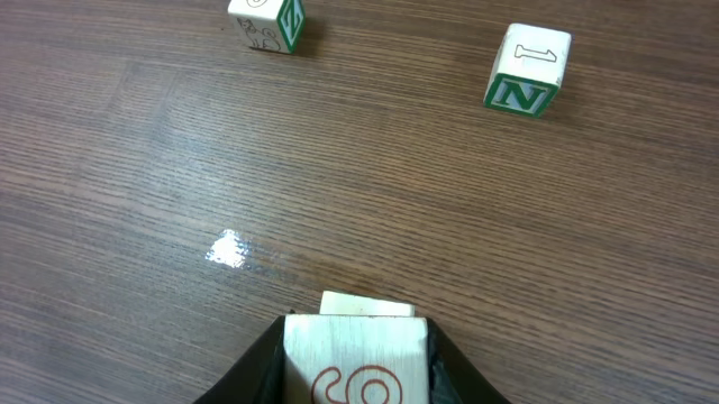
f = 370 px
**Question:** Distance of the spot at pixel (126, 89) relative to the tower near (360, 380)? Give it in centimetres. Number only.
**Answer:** 24.3

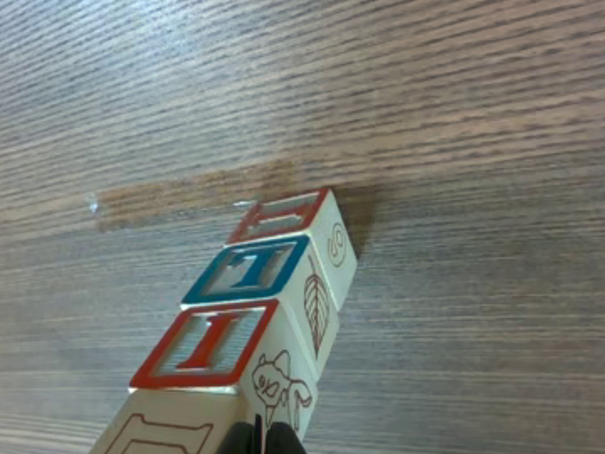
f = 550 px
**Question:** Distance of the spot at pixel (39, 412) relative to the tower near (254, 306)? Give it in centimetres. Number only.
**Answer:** 24.9

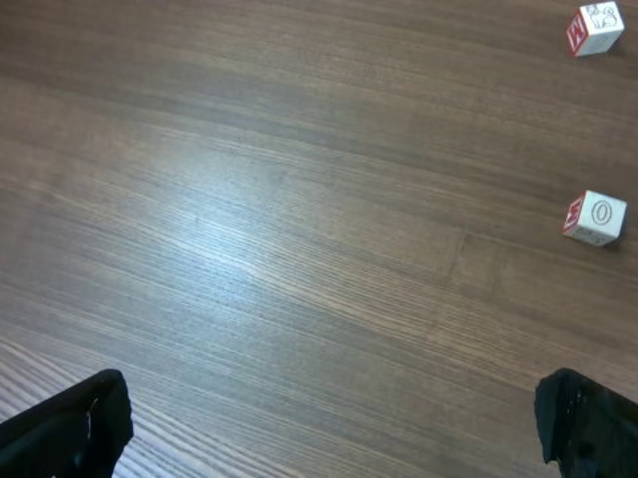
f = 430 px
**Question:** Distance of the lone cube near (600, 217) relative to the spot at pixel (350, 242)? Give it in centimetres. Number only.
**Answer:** 19.7

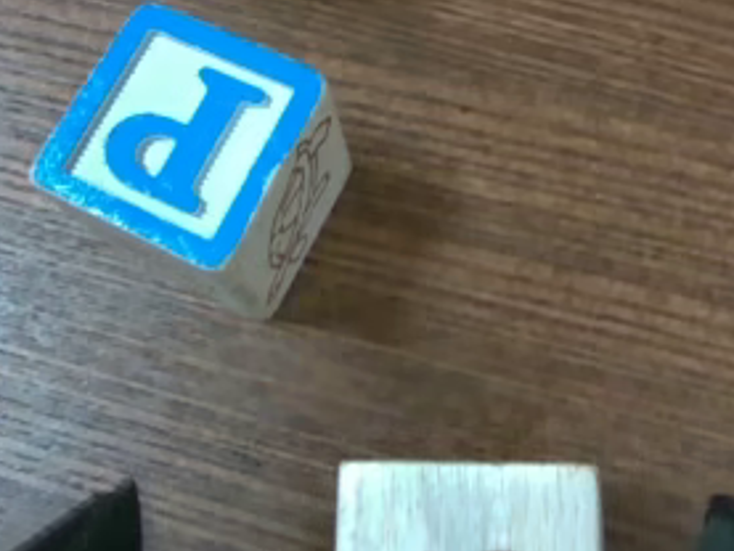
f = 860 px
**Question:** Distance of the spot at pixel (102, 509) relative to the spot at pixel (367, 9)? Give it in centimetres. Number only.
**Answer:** 9.8

